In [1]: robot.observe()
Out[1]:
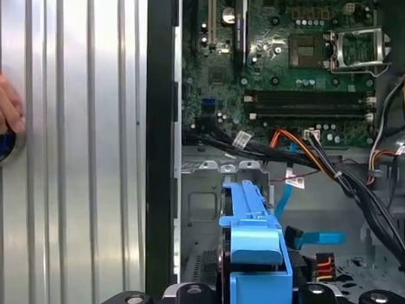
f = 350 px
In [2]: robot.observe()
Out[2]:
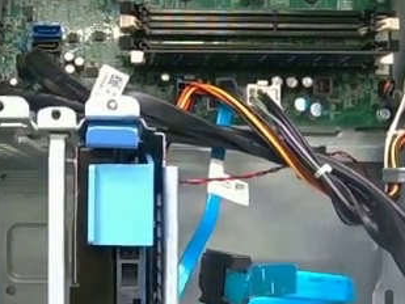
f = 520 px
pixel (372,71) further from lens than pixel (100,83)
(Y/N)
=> Y
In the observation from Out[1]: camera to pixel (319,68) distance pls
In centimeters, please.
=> That's 41.7 centimetres.
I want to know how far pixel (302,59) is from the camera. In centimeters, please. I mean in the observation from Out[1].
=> 41.6 centimetres, roughly.
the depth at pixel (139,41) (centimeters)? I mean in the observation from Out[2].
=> Roughly 30.2 centimetres.
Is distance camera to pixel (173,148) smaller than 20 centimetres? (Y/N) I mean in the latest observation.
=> N
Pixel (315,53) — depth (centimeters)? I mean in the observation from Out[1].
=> 41.6 centimetres from the camera.
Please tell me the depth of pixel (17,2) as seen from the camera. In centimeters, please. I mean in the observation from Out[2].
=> 30.1 centimetres from the camera.
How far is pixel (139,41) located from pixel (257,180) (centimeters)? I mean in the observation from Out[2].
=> 11.3 centimetres or so.
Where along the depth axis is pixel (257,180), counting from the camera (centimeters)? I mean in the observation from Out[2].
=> Depth: 33.7 centimetres.
